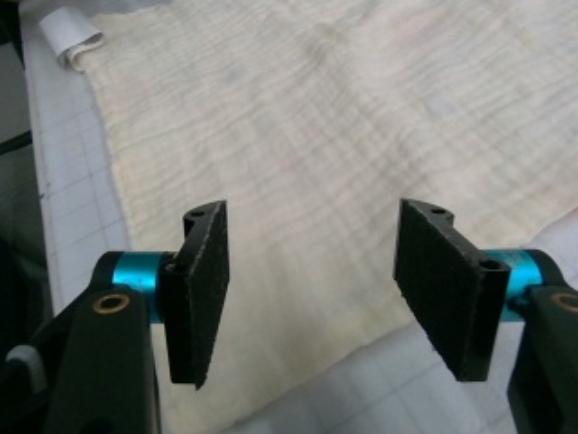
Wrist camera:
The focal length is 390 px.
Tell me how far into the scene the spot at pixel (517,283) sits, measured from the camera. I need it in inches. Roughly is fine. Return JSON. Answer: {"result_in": 3}
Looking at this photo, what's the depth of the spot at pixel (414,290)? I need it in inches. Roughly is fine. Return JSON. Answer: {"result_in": 4}
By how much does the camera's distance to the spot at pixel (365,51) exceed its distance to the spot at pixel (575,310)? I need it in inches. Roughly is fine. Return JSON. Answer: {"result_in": 6}
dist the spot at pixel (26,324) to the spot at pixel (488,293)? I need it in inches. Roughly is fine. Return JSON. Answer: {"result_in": 11}
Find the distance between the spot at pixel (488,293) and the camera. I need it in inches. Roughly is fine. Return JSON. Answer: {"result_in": 3}
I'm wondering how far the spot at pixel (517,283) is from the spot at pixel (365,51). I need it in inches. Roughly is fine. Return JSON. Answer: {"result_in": 7}
